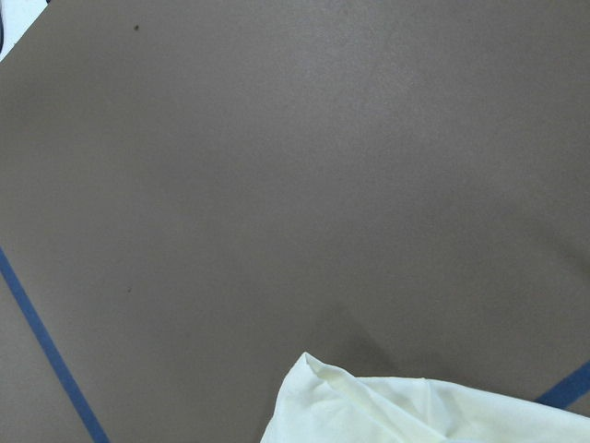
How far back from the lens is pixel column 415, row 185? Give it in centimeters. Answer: 22.4 centimeters
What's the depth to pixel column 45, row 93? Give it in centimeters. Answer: 31.2 centimeters
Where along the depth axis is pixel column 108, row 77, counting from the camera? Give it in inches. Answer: 11.6 inches
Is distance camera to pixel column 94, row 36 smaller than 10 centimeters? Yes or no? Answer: No
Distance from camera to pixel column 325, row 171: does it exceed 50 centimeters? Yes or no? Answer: No
